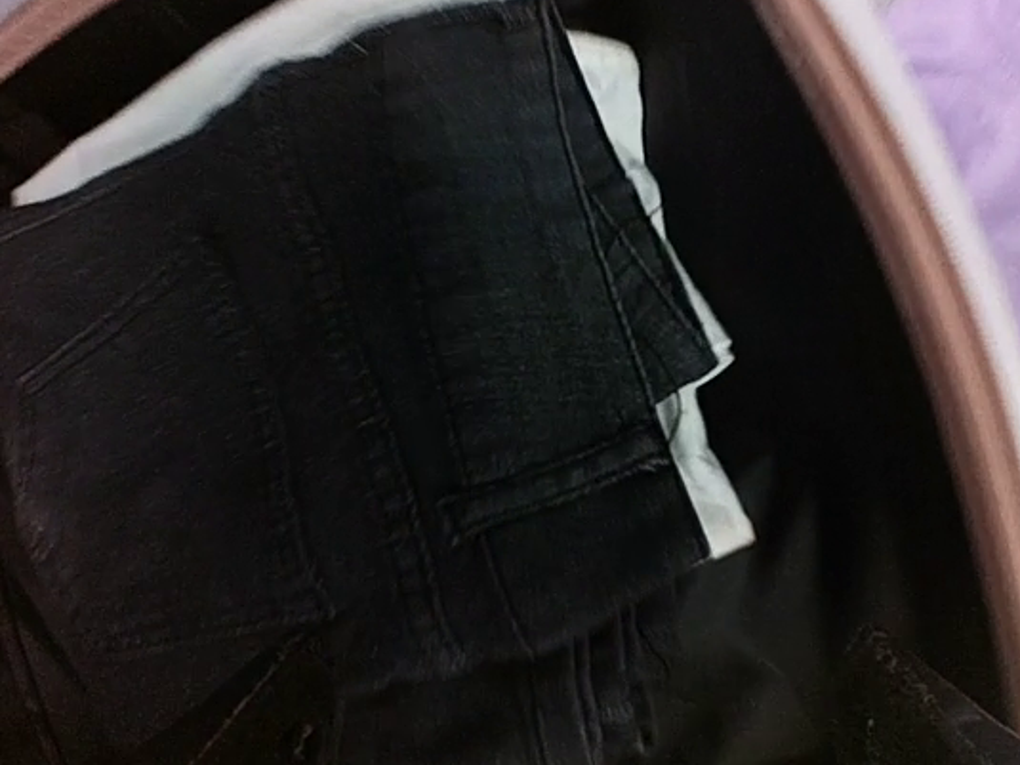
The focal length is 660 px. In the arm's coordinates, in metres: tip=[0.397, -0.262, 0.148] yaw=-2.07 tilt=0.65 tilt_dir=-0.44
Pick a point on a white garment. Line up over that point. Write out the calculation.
White garment: at (248, 50)
Spot straight below the gripper: (601, 597)
Offset right in the picture ≈ -0.121 m
Offset up in the picture ≈ 0.169 m
Picture right, in the arm's axes = (cos(yaw), sin(yaw)) = (cos(-2.07), sin(-2.07)) = (-0.479, -0.878)
Picture up, in the arm's axes = (-sin(yaw), cos(yaw)) = (0.878, -0.479)
Move = offset right · picture right + offset up · picture up = -0.121 · (-0.479, -0.878) + 0.169 · (0.878, -0.479) = (0.206, 0.025) m
Goal = tip + move = (0.397, -0.262) + (0.206, 0.025) = (0.603, -0.237) m
Distance to move = √(0.206² + 0.025²) = 0.208 m
Lined up already (within 0.02 m)? 0.208 ≥ 0.02, so no
